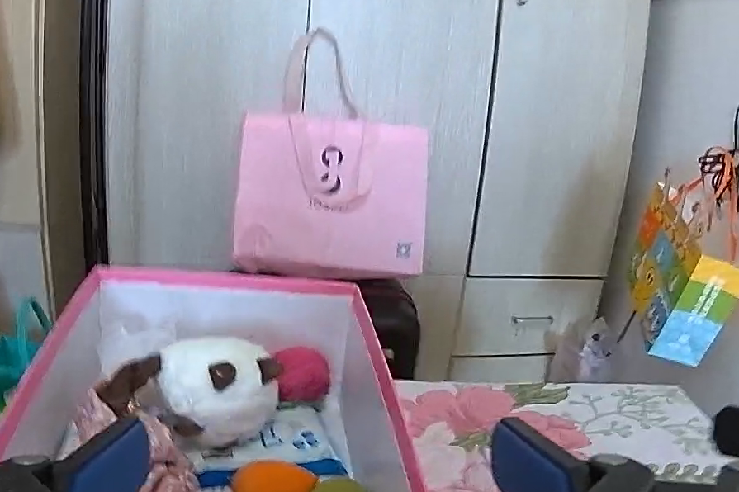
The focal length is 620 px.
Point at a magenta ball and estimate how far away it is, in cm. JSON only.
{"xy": [304, 371], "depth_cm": 45.7}
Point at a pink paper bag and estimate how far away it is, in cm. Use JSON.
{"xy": [333, 202], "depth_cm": 100.7}
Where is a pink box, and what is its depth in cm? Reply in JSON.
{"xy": [395, 428], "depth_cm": 32.3}
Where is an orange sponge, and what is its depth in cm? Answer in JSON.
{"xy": [275, 491], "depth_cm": 36.2}
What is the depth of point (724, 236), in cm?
82.6
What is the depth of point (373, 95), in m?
1.066
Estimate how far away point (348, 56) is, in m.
1.036
